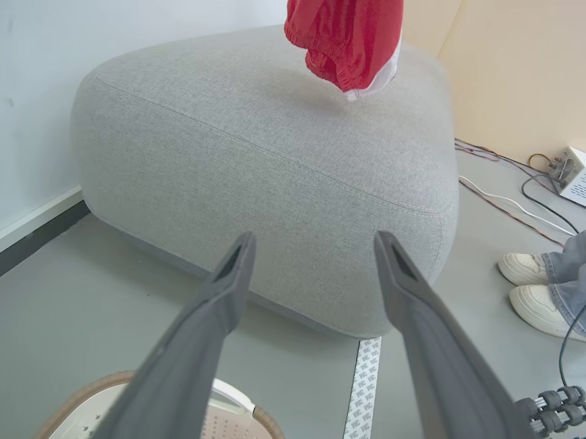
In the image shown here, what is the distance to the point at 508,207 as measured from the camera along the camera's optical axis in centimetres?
106.2

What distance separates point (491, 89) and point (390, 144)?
49.58 inches

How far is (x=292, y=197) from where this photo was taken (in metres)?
0.375

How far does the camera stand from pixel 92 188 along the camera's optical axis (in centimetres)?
48.0

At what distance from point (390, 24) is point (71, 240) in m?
0.664

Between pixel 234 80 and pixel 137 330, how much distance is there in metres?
0.431

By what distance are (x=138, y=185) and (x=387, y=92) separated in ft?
1.424

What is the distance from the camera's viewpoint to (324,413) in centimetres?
46.0

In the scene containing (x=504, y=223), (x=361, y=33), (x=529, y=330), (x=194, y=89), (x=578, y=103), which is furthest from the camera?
(x=578, y=103)

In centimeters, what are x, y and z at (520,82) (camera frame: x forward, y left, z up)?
(122.1, -99.8, 60.9)

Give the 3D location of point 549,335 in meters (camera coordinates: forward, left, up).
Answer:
(0.658, -0.634, -0.286)

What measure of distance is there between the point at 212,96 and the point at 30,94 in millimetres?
306

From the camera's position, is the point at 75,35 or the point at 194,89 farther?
the point at 75,35

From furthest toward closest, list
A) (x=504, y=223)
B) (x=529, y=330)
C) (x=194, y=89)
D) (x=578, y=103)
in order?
(x=578, y=103) → (x=504, y=223) → (x=529, y=330) → (x=194, y=89)

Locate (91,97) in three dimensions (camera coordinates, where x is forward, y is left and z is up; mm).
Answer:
(420, 277, 169)

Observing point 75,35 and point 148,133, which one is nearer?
point 148,133

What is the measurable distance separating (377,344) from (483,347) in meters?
0.253

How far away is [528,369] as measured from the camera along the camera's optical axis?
1.901ft

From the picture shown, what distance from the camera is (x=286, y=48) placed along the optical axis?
58.7cm

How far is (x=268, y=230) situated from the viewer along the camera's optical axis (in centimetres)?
39.6

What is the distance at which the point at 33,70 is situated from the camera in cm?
46.0

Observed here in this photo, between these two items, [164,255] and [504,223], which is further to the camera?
[504,223]

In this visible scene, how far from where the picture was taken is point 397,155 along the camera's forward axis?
15.70 inches
